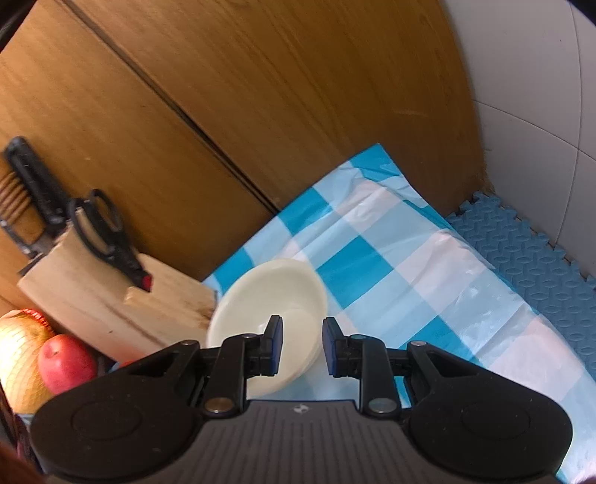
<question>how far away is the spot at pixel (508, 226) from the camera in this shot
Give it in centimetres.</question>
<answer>43.4</answer>
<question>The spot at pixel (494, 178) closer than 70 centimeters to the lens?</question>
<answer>Yes.</answer>
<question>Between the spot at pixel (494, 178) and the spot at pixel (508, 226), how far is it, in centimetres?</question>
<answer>10.1</answer>
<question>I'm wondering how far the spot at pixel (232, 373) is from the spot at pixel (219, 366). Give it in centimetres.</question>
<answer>0.7</answer>
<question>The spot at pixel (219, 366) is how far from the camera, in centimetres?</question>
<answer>7.5</answer>
